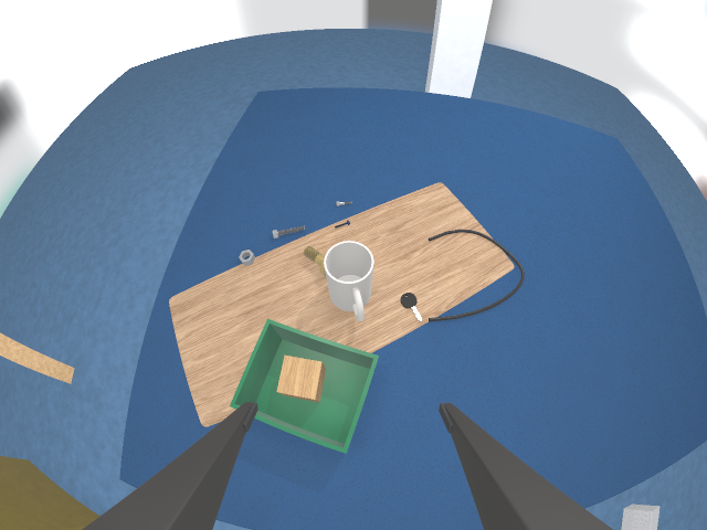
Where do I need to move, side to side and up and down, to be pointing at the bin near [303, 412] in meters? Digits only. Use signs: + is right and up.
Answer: -0.069, -0.202
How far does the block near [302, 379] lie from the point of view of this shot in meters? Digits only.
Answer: 0.379
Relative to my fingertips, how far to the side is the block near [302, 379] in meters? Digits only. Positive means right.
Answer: -0.064
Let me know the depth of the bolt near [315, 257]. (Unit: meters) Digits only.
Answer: 0.513
